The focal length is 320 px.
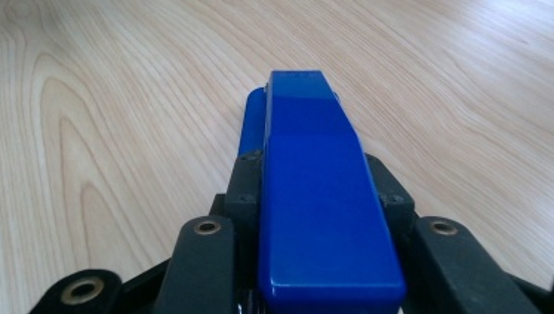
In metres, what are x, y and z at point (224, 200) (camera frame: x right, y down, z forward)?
(-0.013, 0.010, 0.077)

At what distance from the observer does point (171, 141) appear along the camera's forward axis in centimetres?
16.2

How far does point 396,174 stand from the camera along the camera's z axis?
15.1cm

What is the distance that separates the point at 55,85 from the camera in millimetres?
187

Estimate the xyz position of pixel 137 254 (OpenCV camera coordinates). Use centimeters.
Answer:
(-5.5, 3.8, 12.6)

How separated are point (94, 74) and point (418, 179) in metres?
0.19

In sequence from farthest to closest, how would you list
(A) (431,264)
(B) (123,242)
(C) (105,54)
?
(C) (105,54), (B) (123,242), (A) (431,264)

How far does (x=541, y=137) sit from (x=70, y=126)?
247 mm

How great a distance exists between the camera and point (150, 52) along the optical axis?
208 millimetres

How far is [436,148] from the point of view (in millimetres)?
161

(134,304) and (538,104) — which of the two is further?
(538,104)

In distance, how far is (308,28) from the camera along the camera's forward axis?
22.8cm

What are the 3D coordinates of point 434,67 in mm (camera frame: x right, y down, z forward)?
(100, -57, 203)

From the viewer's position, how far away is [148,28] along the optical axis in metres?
0.23

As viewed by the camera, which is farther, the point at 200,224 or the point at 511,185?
the point at 511,185

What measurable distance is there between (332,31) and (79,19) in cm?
18.1

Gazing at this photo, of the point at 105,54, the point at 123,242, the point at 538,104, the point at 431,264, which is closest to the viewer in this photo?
the point at 431,264

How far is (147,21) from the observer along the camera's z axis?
0.758 ft

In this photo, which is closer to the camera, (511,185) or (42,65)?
(511,185)

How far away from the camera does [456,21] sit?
23.8 cm

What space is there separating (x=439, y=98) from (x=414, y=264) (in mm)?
144

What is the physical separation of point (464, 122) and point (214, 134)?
0.13 m
